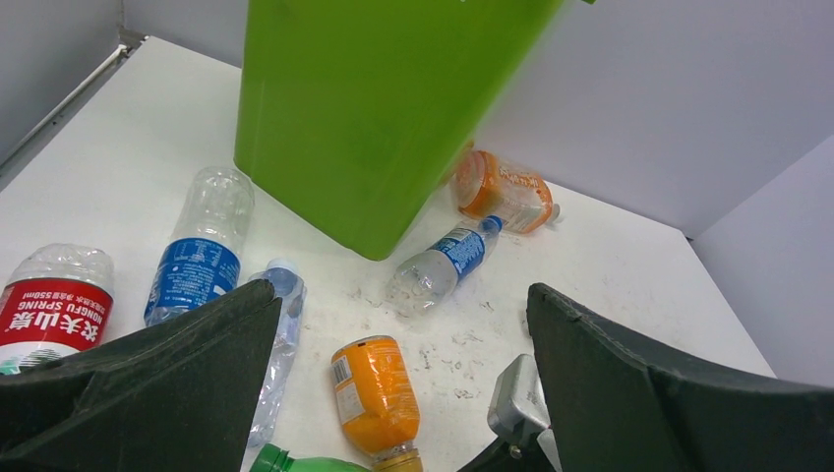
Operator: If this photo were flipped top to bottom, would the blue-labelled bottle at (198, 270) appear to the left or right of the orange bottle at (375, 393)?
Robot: left
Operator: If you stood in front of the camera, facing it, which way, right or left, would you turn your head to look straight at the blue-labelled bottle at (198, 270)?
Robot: right
